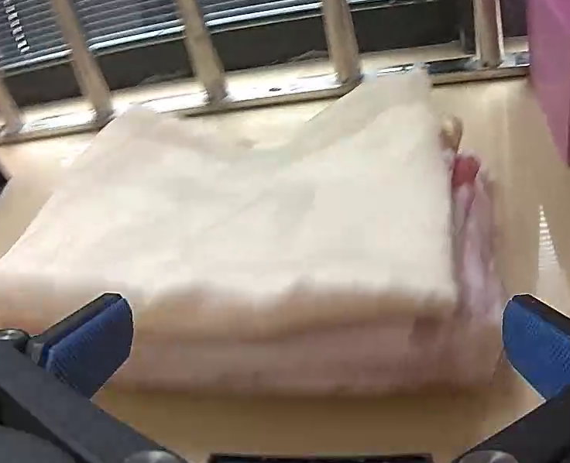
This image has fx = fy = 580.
As for the point at column 539, row 377 and the point at column 314, row 133, the farther away is the point at column 314, row 133.
The point at column 336, row 210 and the point at column 515, row 182 differ in depth, and the closer of them is the point at column 336, row 210.
The point at column 354, row 356 has a depth from the camera of 23.3 centimeters.
The real-world distance between the point at column 539, row 377 and the point at column 391, row 271 is approximately 12.7 centimeters.
The point at column 391, row 271 sits 23.3 centimeters from the camera.
